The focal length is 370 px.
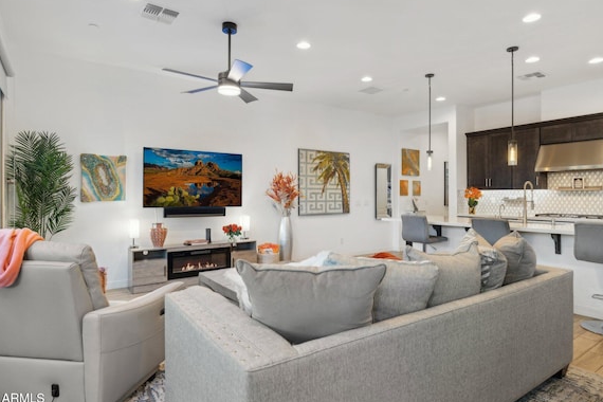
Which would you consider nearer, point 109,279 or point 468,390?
point 468,390

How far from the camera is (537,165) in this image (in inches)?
227

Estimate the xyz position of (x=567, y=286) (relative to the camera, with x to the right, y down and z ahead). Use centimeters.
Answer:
(173, 55, 238)

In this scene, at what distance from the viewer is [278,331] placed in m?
1.44

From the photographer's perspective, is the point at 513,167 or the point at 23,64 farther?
the point at 513,167

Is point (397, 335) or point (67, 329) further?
point (67, 329)

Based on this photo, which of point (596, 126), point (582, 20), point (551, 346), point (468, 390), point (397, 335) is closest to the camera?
point (397, 335)

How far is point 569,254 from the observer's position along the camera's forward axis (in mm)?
3781

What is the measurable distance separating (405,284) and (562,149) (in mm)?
5402

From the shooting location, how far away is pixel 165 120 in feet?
17.2

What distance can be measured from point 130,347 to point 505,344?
2.01 meters

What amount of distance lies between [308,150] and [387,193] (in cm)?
221

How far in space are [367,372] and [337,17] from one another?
10.4 ft

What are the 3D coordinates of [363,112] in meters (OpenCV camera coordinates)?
(1.26, -1.80, 7.42)

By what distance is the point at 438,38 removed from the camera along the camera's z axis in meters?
3.94

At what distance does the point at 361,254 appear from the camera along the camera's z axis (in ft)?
23.9

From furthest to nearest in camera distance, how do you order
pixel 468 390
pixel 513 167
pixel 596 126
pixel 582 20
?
pixel 513 167 → pixel 596 126 → pixel 582 20 → pixel 468 390

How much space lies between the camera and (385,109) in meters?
7.21

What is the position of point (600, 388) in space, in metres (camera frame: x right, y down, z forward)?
(1.91, 1.20, 2.34)

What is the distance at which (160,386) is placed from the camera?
240cm

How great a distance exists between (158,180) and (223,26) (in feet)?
7.83

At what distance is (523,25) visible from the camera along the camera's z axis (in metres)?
3.62

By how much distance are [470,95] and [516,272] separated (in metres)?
4.84
